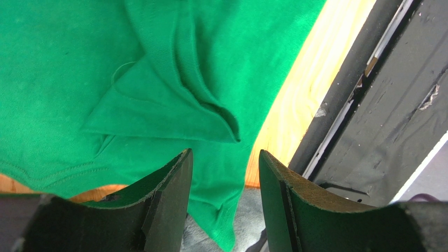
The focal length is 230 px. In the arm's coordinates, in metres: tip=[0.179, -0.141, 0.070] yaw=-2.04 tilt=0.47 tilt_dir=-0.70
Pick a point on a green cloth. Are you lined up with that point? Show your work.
Green cloth: pixel (142, 79)
Where the gripper would land: (220, 129)
Gap right in the image ≈ -0.058 m
Gap up in the image ≈ 0.042 m
Image right, in the arm's axes = (cos(yaw), sin(yaw)) = (cos(-2.04), sin(-2.04)) = (-0.452, -0.892)
Image up, in the arm's axes = (-sin(yaw), cos(yaw)) = (0.892, -0.452)
Move = gap right × image right + gap up × image up = -0.058 × (-0.452, -0.892) + 0.042 × (0.892, -0.452) = (0.064, 0.033) m
Goal = tip + move = (0.179, -0.141) + (0.064, 0.033) = (0.243, -0.108) m
Length of the move = √(0.064² + 0.033²) = 0.072 m
Lined up (within 0.02 m)? 0.072 ≥ 0.02, so no
